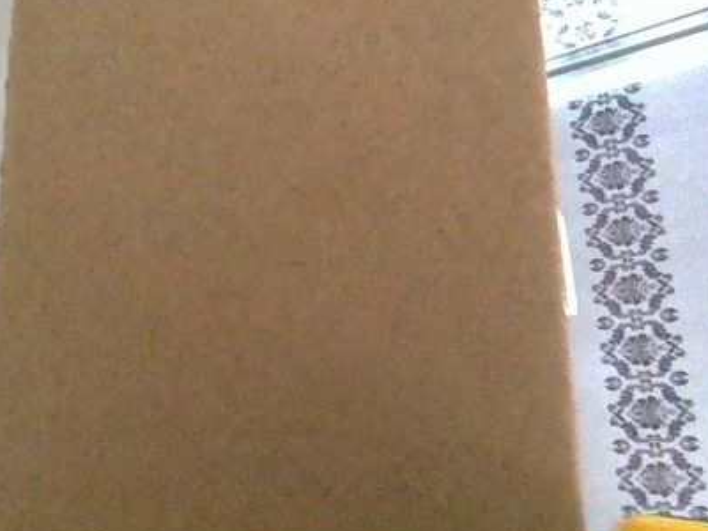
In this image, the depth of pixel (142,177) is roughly two inches.
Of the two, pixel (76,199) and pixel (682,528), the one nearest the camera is pixel (76,199).
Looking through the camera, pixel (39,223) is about two inches away.
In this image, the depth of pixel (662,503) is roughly twenty-five inches.
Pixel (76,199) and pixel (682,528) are nine inches apart.
